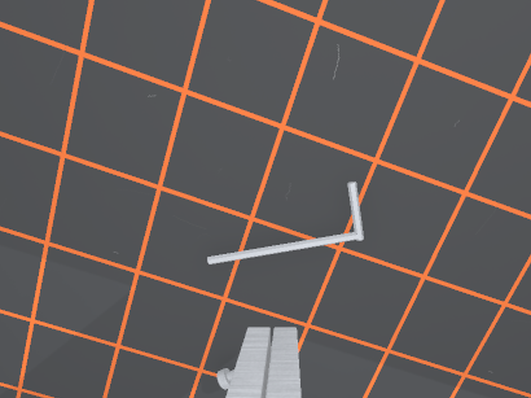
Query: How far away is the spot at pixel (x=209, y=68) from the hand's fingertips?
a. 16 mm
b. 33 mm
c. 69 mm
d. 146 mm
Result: d
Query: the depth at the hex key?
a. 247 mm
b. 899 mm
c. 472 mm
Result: a
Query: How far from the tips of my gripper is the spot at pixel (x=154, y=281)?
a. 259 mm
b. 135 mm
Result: b
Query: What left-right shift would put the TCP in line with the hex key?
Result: 11 mm right
